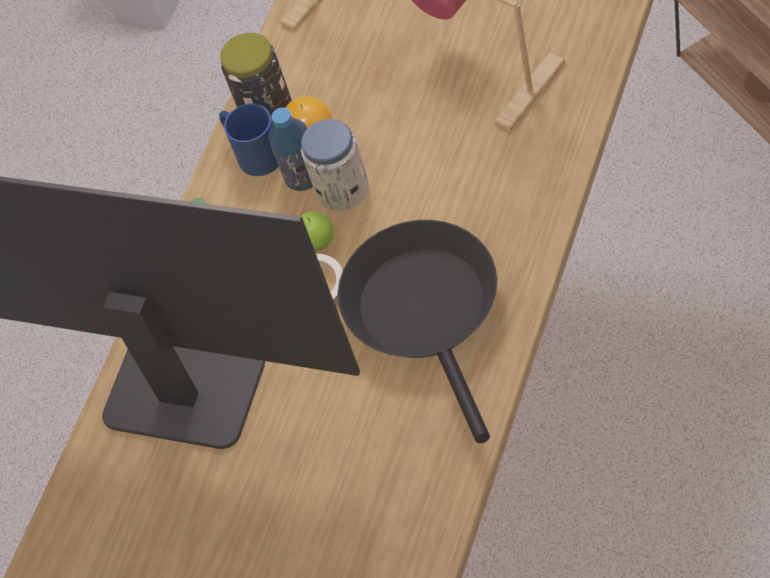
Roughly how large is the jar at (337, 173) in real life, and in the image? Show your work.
Actual size ≈ 15.0 cm
Edges: (320, 121), (349, 209)
Size in pixels = √((349 − 320)² + (209 − 121)²) = 93 px
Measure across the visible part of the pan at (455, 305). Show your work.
Actual size ≈ 18.7 cm
Edges: (411, 357), (493, 262)
Size in pixels = √((493 − 411)² + (357 − 262)²) = 125 px
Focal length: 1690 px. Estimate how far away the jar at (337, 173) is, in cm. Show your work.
Depth = focal length × actual size ÷ size in pixels = 1690 × 15.0 ÷ 93 = 272.6 cm
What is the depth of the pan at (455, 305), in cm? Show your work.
Depth = focal length × actual size ÷ size in pixels = 1690 × 18.7 ÷ 125 = 252.8 cm
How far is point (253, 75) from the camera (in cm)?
264.6
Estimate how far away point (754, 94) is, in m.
3.483
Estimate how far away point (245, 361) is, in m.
2.518
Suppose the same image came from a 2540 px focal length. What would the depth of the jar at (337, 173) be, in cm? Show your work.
Depth = focal length × actual size ÷ size in pixels = 2540 × 15.0 ÷ 93 = 409.7 cm
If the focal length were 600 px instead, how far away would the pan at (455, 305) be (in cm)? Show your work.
Depth = focal length × actual size ÷ size in pixels = 600 × 18.7 ÷ 125 = 89.8 cm
